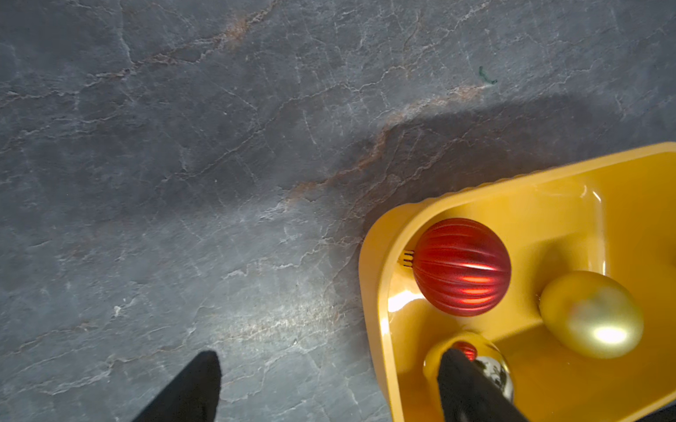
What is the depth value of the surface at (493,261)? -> 17.2 cm.
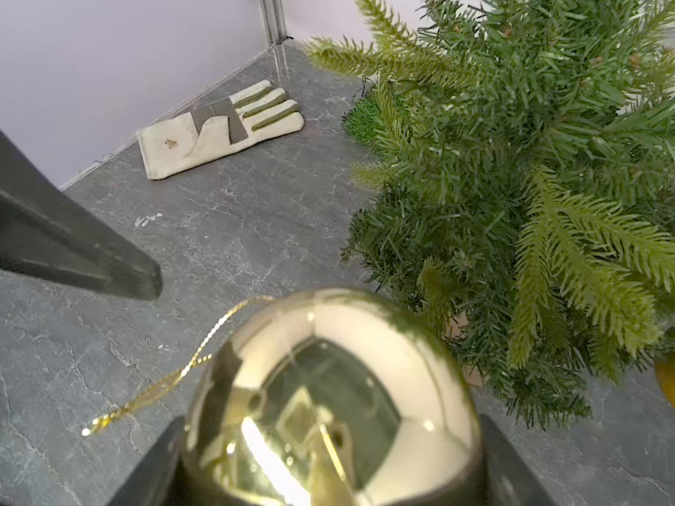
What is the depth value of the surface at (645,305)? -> 18.7 cm.
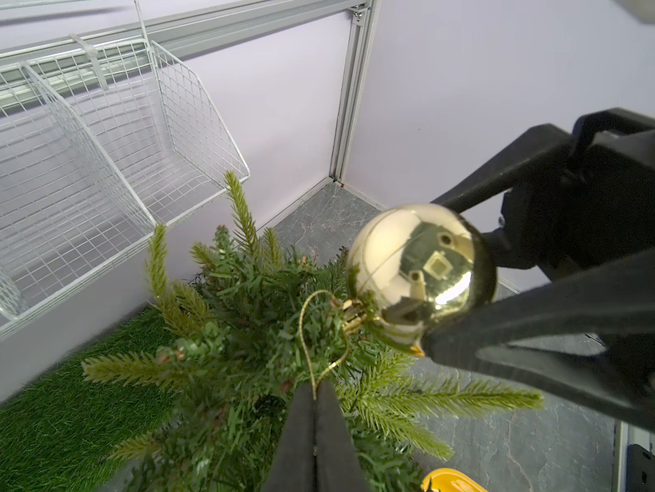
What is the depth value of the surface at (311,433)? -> 7.1 cm.
